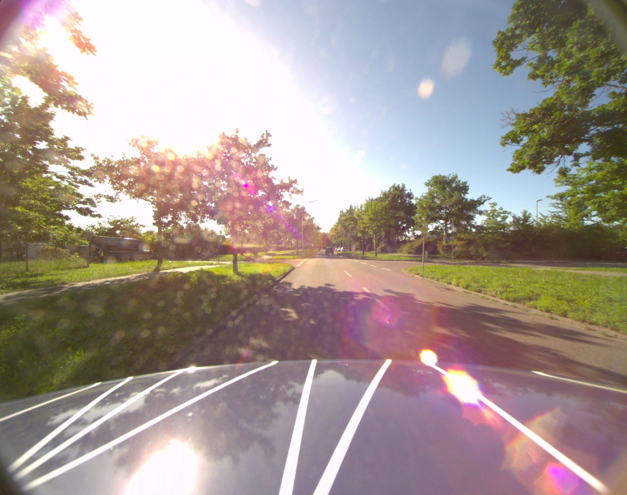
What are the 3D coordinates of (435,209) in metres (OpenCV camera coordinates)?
(14.47, -4.82, 26.45)

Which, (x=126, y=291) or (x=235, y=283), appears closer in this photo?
(x=126, y=291)

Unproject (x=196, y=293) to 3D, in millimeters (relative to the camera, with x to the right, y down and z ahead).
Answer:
(-4062, 1496, 7554)

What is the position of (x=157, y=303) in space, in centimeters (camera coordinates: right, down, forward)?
(-449, 154, 630)

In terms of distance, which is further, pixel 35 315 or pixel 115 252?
pixel 115 252

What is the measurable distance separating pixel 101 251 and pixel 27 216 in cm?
760

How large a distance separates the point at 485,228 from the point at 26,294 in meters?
35.8

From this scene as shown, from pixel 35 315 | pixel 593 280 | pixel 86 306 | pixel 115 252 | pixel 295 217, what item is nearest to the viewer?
pixel 35 315

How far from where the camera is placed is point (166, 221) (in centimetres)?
989

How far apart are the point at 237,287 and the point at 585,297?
427 inches

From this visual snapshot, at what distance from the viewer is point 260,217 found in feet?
41.7

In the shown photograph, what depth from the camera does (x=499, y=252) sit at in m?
27.8

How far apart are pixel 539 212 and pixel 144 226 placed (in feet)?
192

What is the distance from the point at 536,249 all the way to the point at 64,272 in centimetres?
4391

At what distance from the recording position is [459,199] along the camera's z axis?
25.7m

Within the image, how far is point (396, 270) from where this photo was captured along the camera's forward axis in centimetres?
1596

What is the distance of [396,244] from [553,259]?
2383cm

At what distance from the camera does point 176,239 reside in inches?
1443

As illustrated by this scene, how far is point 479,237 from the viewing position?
27.2 meters

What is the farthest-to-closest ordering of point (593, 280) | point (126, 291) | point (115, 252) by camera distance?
point (115, 252) → point (593, 280) → point (126, 291)

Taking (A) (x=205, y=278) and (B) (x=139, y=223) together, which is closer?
(A) (x=205, y=278)

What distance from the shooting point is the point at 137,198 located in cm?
1401

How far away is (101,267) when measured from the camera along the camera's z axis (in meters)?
15.7
